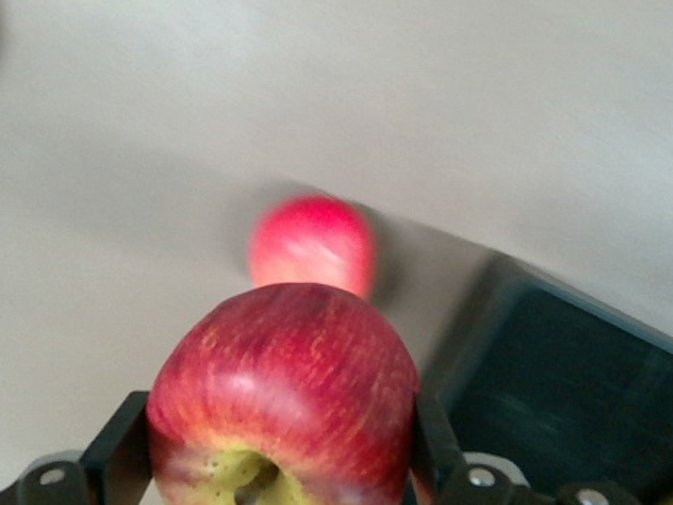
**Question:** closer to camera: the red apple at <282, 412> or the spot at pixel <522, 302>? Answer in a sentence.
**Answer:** Of the two, the red apple at <282, 412> and the spot at pixel <522, 302>, the one nearest the camera is the red apple at <282, 412>.

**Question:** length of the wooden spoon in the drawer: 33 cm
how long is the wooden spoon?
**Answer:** the wooden spoon is 33 cm long.

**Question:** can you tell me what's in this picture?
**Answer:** a black gripper is holding a red and yellow apple, with another round red fruit behind it and a dark container off to the right.

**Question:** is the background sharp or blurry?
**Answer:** a bit blurry

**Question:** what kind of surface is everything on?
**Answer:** a plain, light grey surface

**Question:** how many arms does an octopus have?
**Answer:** eight

